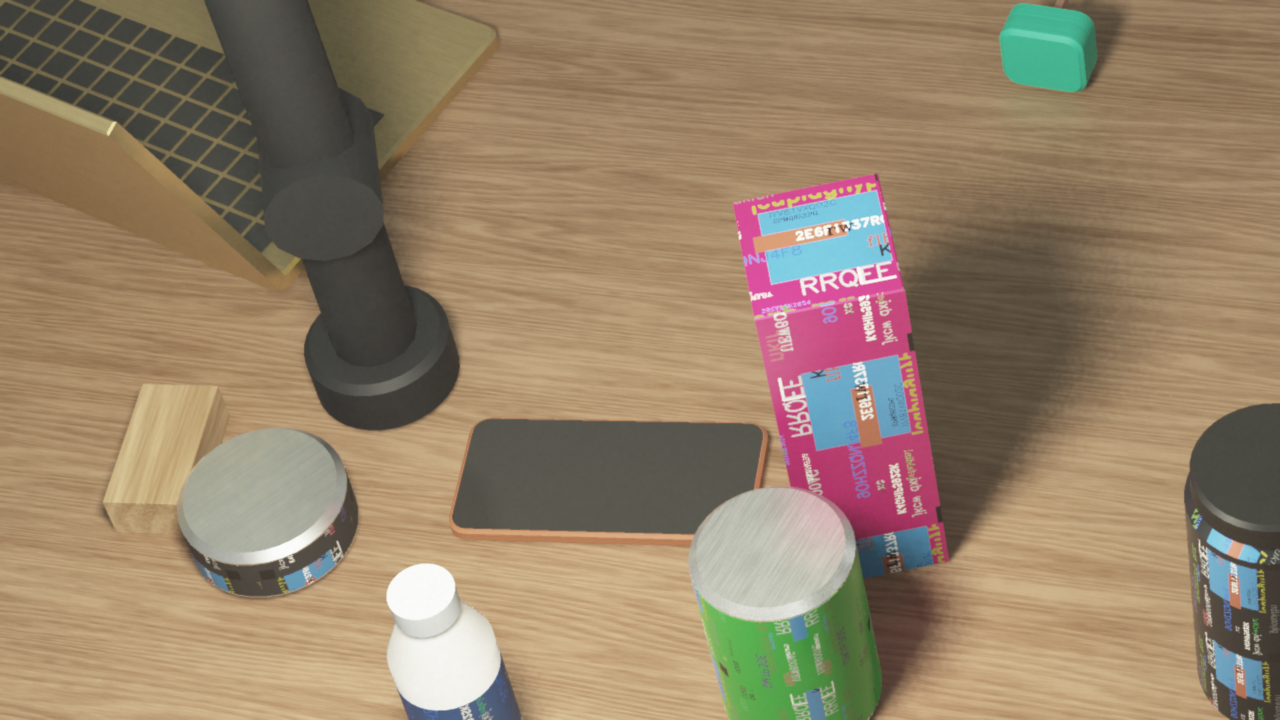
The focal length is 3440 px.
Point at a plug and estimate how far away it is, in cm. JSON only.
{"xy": [1048, 47], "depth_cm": 178.6}
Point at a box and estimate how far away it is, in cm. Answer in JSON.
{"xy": [844, 365], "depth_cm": 150.9}
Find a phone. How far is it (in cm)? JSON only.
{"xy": [602, 479], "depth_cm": 167.9}
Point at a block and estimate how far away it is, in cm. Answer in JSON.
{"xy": [162, 454], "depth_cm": 171.5}
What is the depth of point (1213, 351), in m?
1.678
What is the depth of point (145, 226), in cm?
182.2
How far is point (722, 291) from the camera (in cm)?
175.8
